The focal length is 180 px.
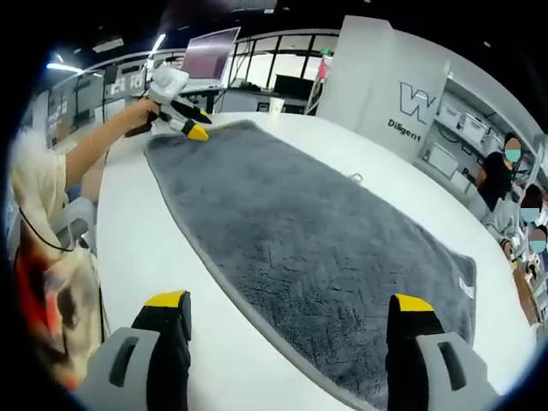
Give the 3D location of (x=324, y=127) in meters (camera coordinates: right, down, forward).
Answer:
(0.206, -0.442, 0.842)

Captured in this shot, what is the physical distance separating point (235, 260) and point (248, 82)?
3017mm

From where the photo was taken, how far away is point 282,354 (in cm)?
11.0

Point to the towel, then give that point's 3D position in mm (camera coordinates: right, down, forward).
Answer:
(299, 230), at (18, 21, 215)

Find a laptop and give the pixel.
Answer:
[210, 56]

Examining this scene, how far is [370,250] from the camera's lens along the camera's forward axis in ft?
0.703

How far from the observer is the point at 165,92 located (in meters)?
0.232

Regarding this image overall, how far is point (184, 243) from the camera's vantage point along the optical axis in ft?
0.555

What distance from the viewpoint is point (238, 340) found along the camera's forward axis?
0.369ft

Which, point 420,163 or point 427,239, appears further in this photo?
point 420,163

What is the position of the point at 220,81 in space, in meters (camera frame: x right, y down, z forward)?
(-0.222, -0.458, 0.481)

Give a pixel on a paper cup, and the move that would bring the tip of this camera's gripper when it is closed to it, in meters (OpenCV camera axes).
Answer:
(276, 105), offset (-0.049, -0.573, 0.636)

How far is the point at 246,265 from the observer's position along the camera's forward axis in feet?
0.535

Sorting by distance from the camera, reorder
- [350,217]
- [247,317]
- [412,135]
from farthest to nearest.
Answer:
[412,135], [350,217], [247,317]

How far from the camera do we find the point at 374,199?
1.074 feet

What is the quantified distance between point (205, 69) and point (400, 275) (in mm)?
824

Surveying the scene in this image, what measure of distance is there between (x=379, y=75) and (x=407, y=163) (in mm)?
2068

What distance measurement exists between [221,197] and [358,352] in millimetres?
231

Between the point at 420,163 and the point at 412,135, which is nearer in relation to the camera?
the point at 420,163

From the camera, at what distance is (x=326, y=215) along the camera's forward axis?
251 millimetres
